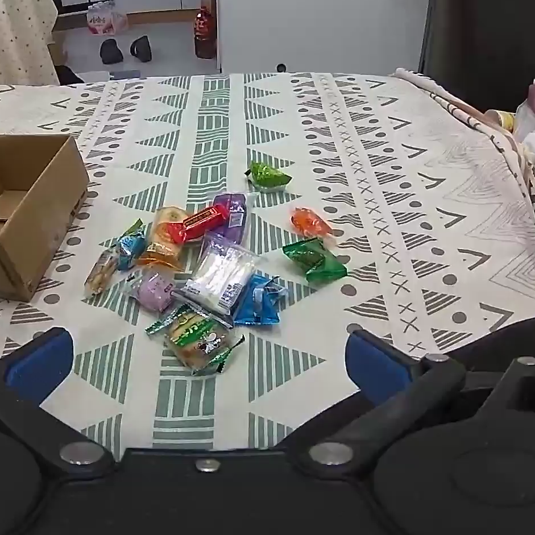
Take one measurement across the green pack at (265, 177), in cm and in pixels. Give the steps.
Physical size: about 5.2 cm
Endpoints: (249, 169), (283, 186)
Size in the image = sqrt((283 - 249)^2 + (186 - 169)^2) = 38 px
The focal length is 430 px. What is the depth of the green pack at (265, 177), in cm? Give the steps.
Distance = focal length * physical size / size in the image = 430 * 5.2 / 38 = 58.8 cm
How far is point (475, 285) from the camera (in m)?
0.414
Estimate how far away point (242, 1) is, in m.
1.630
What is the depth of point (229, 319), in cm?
40.7
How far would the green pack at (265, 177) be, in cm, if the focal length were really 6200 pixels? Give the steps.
Distance = focal length * physical size / size in the image = 6200 * 5.2 / 38 = 848.4 cm
